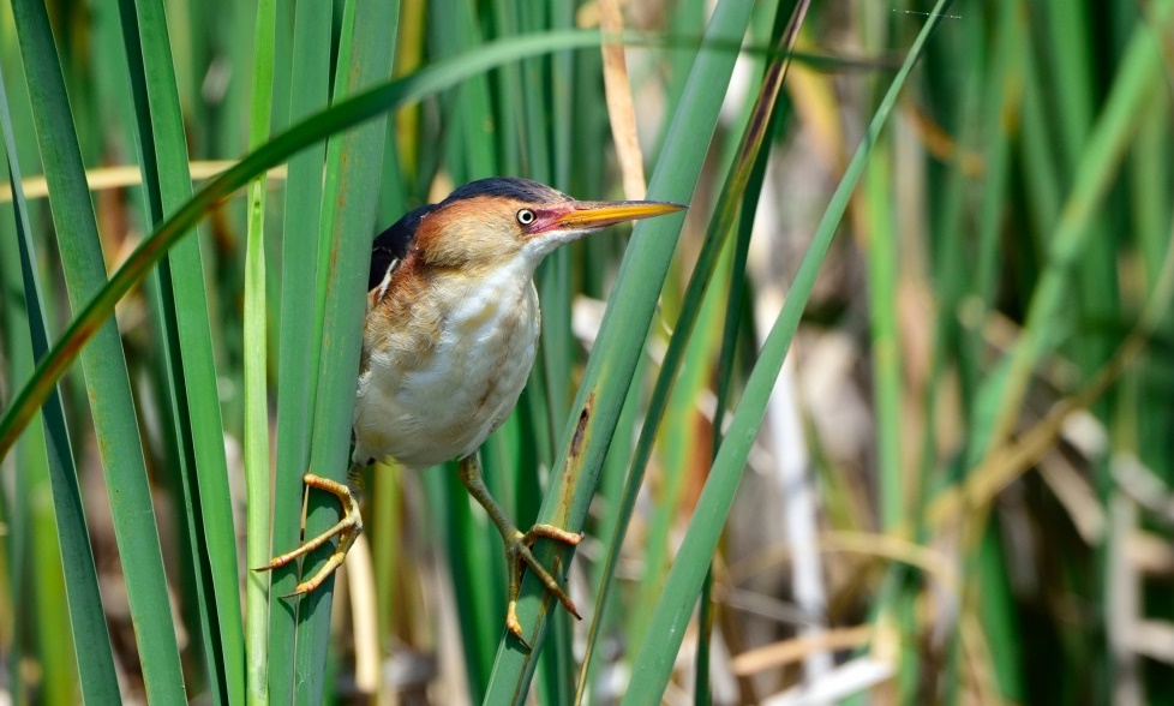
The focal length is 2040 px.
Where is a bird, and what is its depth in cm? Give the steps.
Location: (459, 349)
Edges: (311, 591), (513, 177)
Size in the image = √((513 - 311)² + (591 - 177)²) = 461 px
Real size ≈ 17.5 cm
Distance = focal length · real size / size in the image = 2040 · 17.5 / 461 = 77.4 cm
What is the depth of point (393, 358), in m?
0.772
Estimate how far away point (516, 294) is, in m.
0.782
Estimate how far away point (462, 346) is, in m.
0.770
